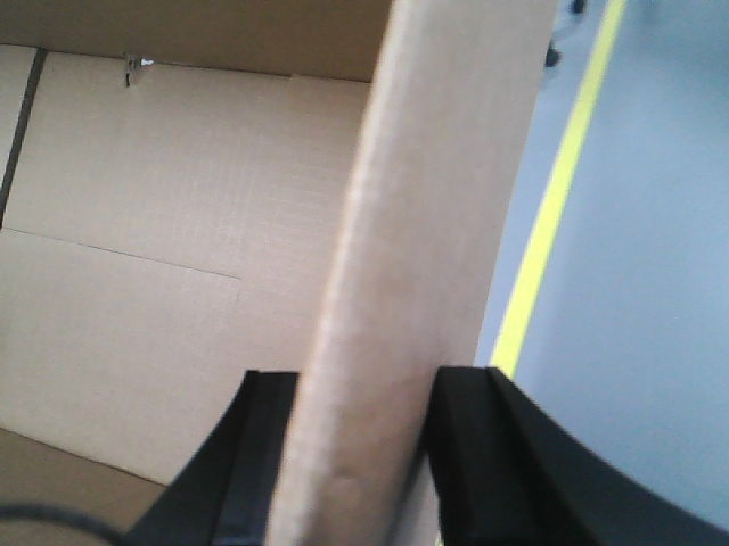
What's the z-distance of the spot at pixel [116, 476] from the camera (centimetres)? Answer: 34.4
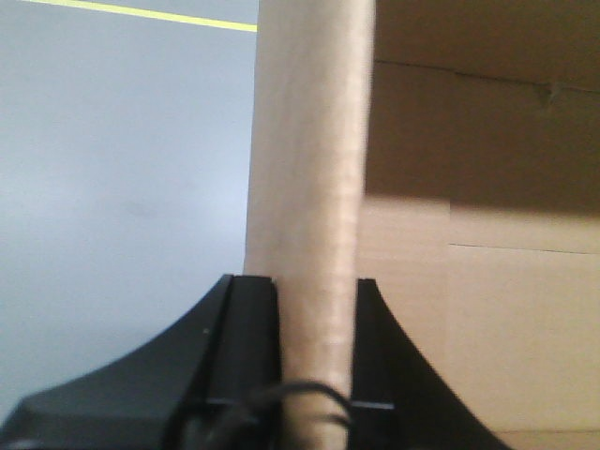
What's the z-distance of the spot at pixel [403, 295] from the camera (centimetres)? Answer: 32.3
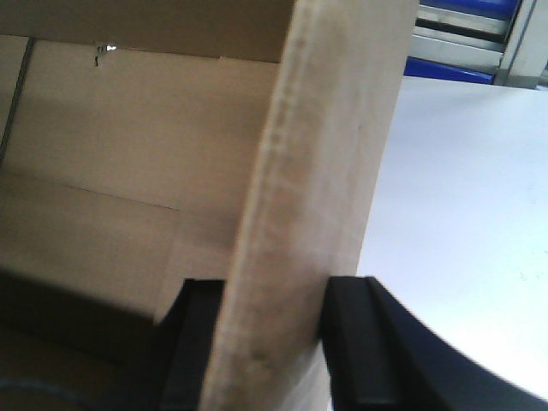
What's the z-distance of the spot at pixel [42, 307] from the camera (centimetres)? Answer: 37.3
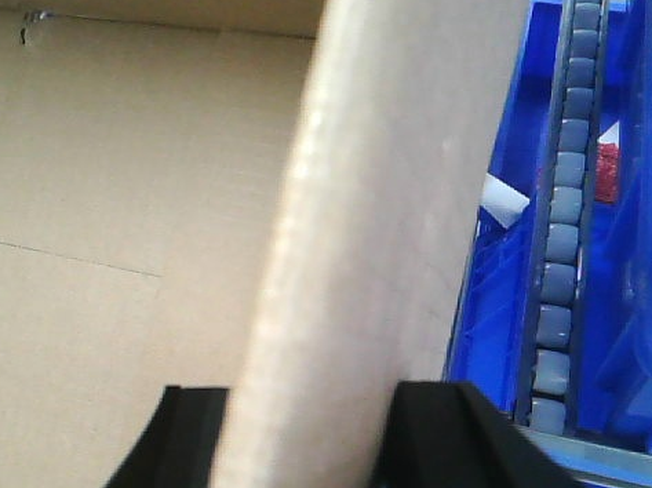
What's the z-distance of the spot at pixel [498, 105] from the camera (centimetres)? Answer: 17.2
